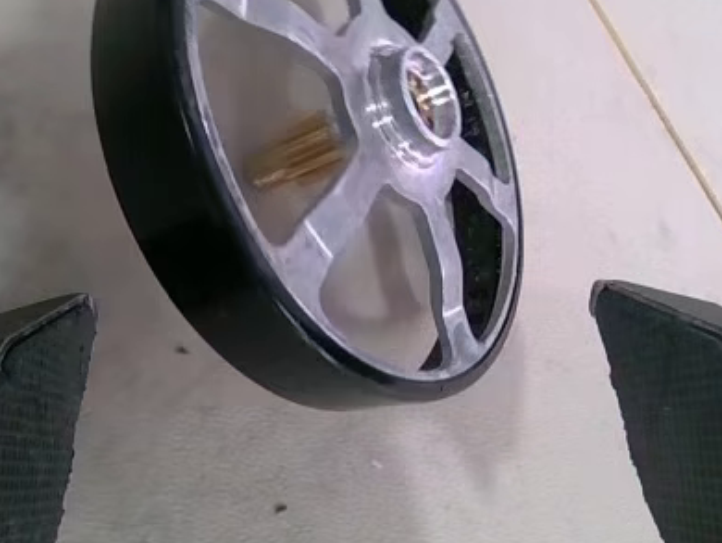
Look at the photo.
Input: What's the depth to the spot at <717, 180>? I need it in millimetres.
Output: That's 244 mm.
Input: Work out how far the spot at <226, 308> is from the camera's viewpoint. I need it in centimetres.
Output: Roughly 8.9 cm from the viewpoint.
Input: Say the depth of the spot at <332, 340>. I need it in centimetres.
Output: The spot at <332, 340> sits about 9.2 cm away.
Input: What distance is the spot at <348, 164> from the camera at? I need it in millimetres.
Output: About 116 mm from the camera.
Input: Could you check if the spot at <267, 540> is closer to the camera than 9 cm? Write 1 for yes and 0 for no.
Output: 0
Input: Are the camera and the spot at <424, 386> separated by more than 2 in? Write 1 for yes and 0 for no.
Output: 1
